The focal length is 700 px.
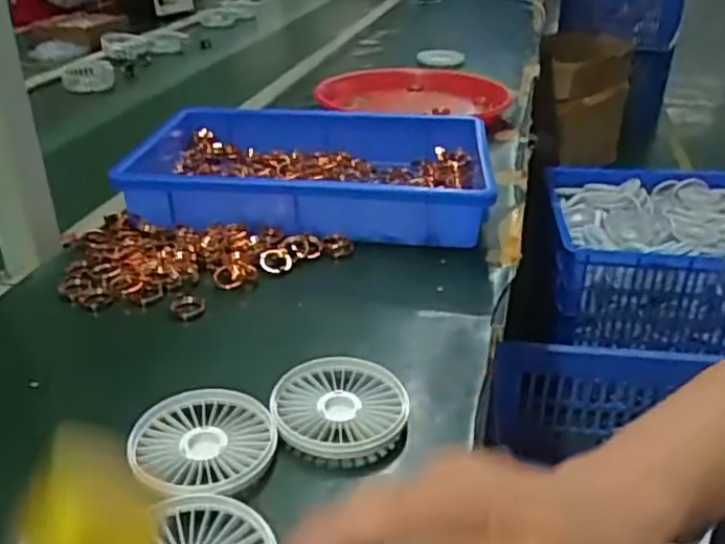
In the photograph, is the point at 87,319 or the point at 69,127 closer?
the point at 87,319

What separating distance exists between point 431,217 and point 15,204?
358 mm

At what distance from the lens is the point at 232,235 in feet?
2.030

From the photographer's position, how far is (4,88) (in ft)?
1.705

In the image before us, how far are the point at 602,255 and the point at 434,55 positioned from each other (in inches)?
20.25

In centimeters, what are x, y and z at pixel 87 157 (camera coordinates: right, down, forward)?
(-54.2, -22.6, 135.1)

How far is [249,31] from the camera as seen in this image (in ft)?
5.362

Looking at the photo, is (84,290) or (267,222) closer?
(84,290)

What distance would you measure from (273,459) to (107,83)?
84.6 centimetres

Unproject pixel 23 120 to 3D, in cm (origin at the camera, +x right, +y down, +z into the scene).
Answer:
(-26.8, -12.0, 54.1)

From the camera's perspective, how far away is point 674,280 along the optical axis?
1.407 metres

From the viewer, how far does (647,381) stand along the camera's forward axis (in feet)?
3.745

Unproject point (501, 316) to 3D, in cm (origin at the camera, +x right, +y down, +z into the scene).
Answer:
(11.2, 3.6, 57.3)

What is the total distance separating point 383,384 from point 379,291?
14.0 centimetres

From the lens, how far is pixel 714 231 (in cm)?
150.5

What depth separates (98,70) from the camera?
3.514ft

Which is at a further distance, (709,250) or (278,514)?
(709,250)

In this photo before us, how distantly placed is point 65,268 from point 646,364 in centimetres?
88.5

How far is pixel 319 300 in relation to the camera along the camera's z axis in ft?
1.884

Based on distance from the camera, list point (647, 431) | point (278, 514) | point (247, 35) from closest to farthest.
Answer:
point (647, 431) < point (278, 514) < point (247, 35)

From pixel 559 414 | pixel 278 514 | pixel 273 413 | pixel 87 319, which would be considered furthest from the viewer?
pixel 559 414

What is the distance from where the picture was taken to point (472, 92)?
3.713 ft

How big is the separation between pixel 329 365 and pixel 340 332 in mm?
56
